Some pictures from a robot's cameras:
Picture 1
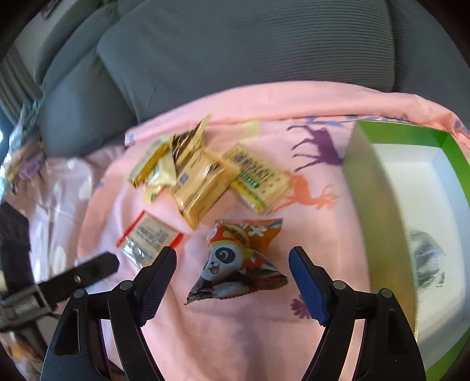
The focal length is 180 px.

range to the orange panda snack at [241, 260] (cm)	14
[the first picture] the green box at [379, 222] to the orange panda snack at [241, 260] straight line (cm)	12
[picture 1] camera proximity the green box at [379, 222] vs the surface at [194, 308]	green box at [379, 222]
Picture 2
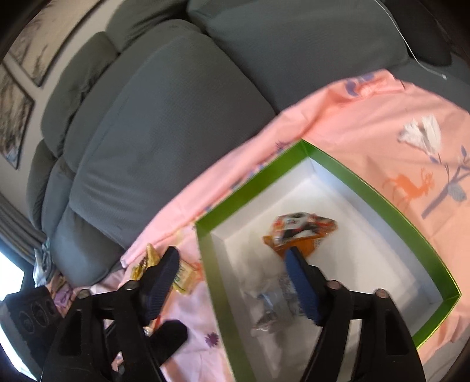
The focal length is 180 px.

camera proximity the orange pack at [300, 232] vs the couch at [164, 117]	orange pack
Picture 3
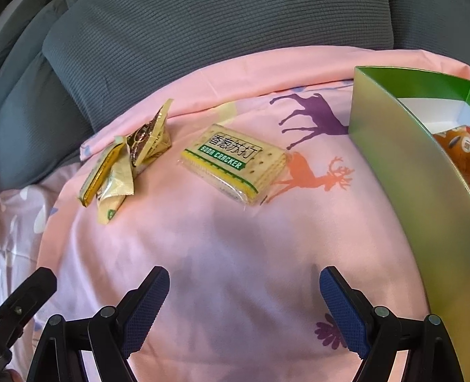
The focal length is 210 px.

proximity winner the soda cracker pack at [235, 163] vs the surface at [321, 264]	surface at [321, 264]
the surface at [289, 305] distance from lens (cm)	11
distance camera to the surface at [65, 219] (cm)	25
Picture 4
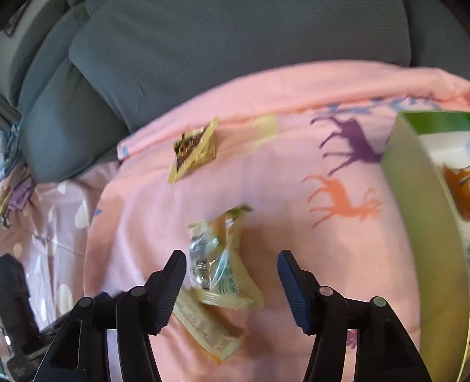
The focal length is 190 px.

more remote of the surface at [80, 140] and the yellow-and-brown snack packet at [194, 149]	surface at [80, 140]
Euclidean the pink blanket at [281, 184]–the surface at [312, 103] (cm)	13
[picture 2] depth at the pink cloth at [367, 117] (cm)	26
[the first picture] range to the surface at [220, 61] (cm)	25
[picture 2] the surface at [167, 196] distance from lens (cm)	43
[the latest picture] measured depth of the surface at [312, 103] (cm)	23
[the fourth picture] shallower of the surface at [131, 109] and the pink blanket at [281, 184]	pink blanket at [281, 184]
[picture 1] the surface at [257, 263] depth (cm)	14
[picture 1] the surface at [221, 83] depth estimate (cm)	28
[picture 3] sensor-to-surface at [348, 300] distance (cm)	7
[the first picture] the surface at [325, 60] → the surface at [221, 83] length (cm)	20
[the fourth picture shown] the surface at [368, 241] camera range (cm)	14
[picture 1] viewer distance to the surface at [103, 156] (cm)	41
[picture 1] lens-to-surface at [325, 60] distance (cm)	22
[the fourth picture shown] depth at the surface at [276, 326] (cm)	13
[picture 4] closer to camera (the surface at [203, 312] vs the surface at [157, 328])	surface at [157, 328]
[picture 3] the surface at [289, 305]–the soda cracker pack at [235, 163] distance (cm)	12
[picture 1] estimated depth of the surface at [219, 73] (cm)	27
